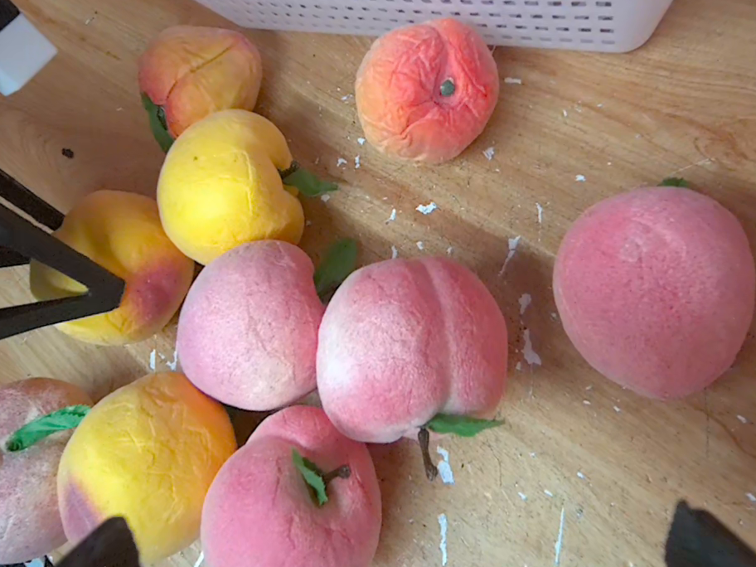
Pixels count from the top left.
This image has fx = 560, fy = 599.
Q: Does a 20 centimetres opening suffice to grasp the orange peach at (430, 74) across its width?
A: yes
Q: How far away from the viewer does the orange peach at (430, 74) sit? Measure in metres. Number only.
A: 0.260
